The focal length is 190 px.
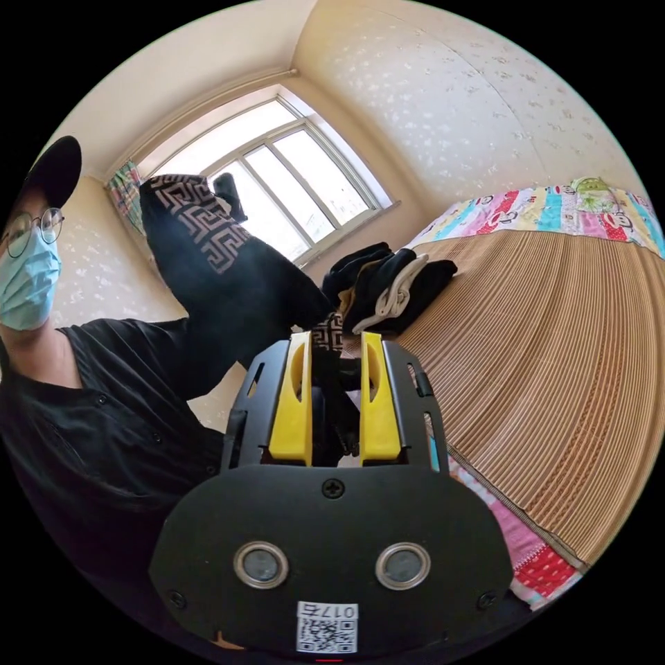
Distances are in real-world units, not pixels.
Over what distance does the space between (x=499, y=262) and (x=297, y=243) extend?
1.559 metres

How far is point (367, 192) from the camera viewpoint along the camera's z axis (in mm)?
1501

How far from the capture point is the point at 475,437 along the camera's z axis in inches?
8.33

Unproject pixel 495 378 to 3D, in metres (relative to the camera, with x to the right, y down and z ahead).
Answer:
(0.265, 0.061, 0.249)

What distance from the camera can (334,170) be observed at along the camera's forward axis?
1.449 m

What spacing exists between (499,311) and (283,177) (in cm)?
198.4

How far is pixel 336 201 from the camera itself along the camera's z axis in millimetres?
1551

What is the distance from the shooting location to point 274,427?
2.65 inches

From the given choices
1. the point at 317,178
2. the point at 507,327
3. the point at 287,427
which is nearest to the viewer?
the point at 287,427

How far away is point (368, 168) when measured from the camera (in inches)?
51.32

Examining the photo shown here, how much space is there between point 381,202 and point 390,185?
0.184 m

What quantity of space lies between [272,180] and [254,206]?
31.1cm

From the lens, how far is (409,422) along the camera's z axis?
2.67 inches

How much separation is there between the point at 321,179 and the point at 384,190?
0.611 metres

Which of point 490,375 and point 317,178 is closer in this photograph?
point 490,375

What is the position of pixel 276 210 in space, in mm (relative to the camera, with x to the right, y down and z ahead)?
(-509, -1167, 1483)

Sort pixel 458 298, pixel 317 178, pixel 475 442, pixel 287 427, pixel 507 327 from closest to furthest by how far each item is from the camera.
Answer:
pixel 287 427 → pixel 475 442 → pixel 507 327 → pixel 458 298 → pixel 317 178

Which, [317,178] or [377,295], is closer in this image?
[377,295]

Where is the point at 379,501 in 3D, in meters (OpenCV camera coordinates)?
(0.012, 0.043, 0.041)

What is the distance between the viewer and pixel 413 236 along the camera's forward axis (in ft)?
4.978

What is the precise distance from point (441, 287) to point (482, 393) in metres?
0.380

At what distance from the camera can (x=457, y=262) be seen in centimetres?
58.1
